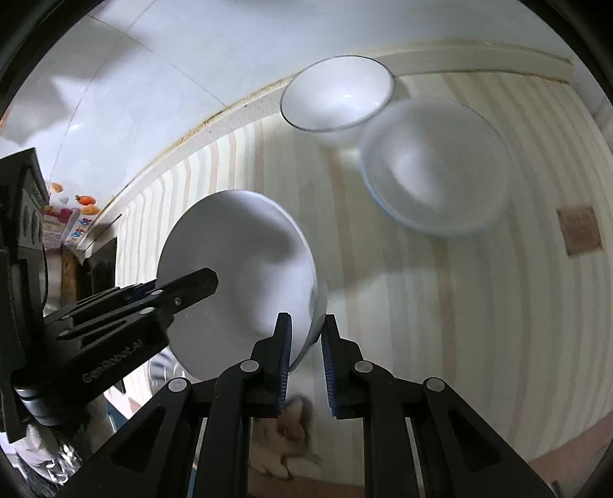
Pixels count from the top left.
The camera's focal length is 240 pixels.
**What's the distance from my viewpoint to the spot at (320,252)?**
I'd say 22.8 centimetres.

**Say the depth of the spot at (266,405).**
The spot at (266,405) sits about 6.4 centimetres away.

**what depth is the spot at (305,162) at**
It's 24.8 centimetres away.

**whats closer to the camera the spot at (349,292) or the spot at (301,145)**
The closer one is the spot at (349,292).

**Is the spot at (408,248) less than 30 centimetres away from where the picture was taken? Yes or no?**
yes

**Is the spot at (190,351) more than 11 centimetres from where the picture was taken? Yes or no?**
yes

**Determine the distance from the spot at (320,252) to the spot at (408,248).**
The distance is about 8.3 centimetres.

